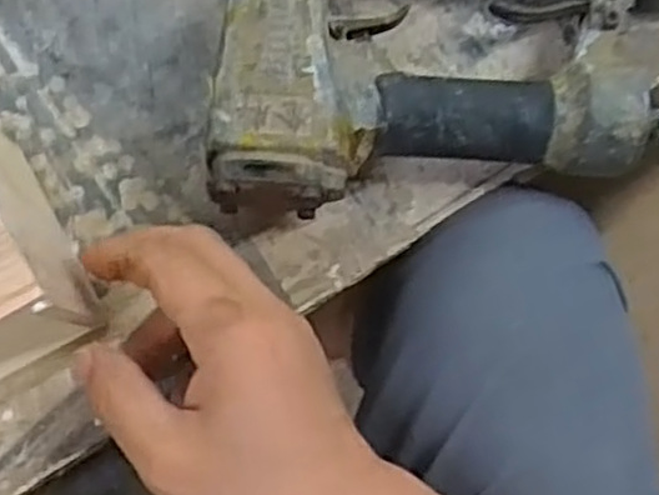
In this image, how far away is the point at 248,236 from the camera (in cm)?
41.9

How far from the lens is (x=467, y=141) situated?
0.39m

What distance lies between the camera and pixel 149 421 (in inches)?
12.62

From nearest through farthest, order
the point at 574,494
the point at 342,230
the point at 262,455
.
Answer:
1. the point at 262,455
2. the point at 574,494
3. the point at 342,230

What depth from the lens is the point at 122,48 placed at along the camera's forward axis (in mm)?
428

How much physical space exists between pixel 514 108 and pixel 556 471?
0.511ft

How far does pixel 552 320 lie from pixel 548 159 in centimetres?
7.3

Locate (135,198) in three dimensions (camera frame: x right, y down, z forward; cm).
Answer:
(-9.4, -2.4, 41.9)

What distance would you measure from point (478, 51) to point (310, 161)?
0.395 feet

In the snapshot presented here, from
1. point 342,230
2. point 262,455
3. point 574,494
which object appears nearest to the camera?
point 262,455

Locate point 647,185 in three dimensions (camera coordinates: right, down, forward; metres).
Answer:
(0.364, -0.071, 1.026)

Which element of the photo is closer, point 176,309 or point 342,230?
point 176,309

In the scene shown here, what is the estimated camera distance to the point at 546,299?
0.38 metres

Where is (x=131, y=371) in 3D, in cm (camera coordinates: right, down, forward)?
(-7.6, 4.8, 33.6)

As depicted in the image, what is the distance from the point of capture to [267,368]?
31.9 centimetres

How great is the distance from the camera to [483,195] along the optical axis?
424mm

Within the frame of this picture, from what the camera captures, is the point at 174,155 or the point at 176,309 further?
the point at 174,155

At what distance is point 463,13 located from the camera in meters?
0.43

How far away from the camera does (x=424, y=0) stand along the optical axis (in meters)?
0.43

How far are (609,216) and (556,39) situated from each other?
70.4 cm

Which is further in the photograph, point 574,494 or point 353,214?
point 353,214

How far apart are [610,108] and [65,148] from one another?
0.25 metres

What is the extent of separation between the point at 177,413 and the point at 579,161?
0.663ft
